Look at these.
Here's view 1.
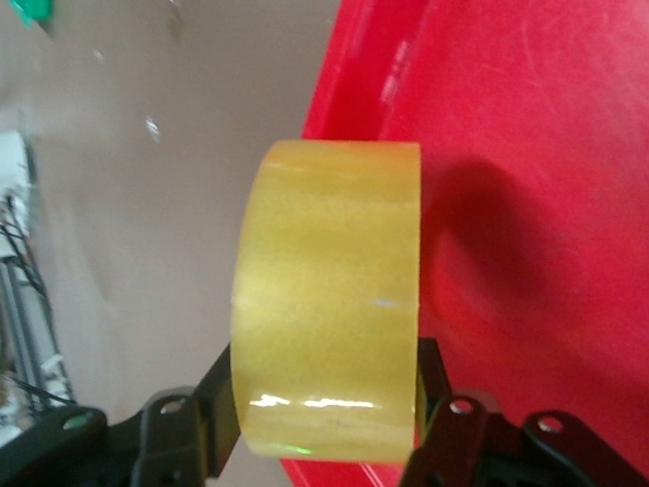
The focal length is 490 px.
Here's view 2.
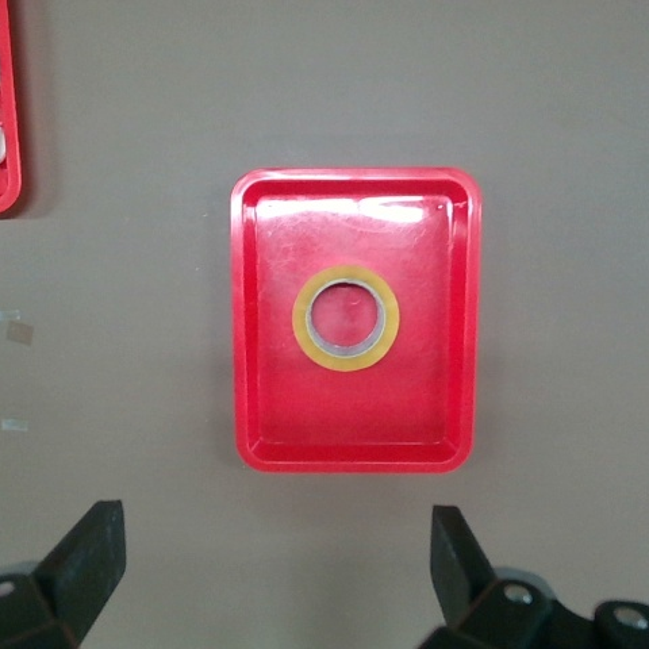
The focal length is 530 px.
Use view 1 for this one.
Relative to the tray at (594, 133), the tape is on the left in the image.
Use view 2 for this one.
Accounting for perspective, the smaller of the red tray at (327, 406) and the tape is the tape.
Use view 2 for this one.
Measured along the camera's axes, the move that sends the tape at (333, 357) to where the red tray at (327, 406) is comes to 0.5 centimetres to the left, 6.0 centimetres down and 5.1 centimetres forward.
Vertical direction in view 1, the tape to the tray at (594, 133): up.
